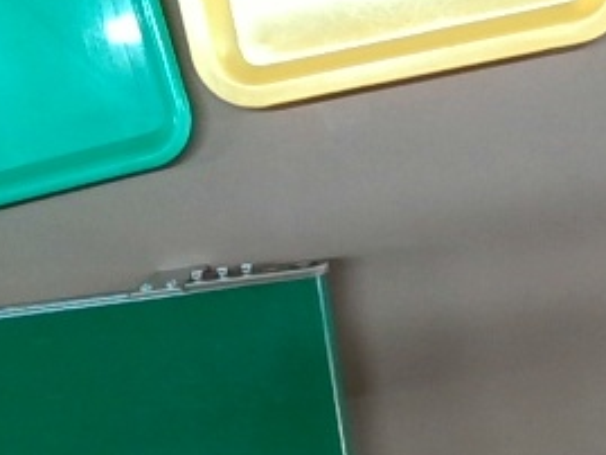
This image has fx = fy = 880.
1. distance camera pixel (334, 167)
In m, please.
It's about 0.554 metres away.
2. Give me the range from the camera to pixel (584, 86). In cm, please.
About 52.3 centimetres.
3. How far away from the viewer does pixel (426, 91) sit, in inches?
21.1 inches from the camera.
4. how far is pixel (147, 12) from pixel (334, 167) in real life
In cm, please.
Estimated: 14.7 centimetres.
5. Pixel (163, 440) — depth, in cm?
Depth: 52.6 centimetres.
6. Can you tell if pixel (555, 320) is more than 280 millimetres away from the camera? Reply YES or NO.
YES
